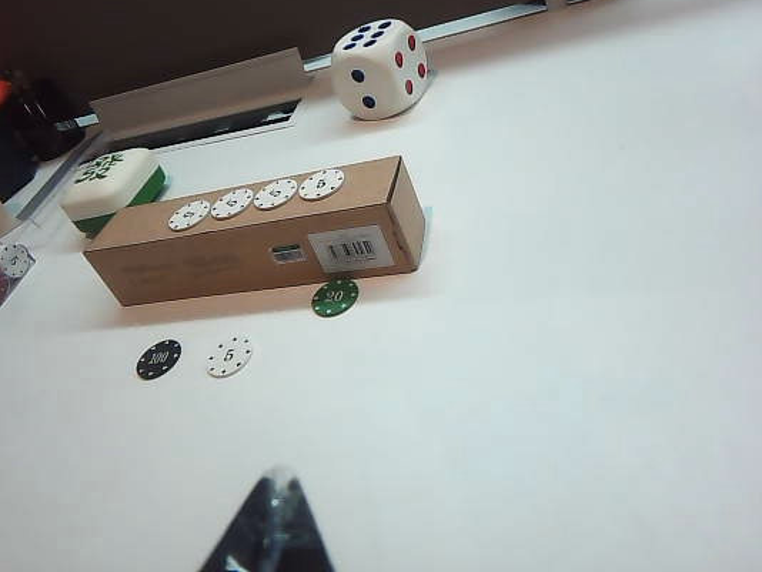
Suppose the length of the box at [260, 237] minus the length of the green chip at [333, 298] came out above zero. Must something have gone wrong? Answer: No
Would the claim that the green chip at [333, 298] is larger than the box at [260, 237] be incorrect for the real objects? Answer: Yes
